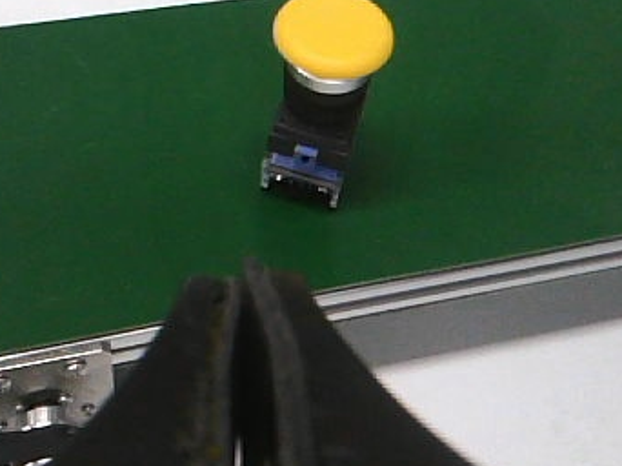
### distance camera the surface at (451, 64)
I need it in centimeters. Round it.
about 37 centimeters

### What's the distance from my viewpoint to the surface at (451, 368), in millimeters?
about 376 millimeters

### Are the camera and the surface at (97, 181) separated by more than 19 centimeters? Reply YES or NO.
YES

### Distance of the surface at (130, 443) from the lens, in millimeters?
about 77 millimeters

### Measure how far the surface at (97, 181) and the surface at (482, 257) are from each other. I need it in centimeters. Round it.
about 14 centimeters

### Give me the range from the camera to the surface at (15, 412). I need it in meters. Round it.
about 0.30 meters

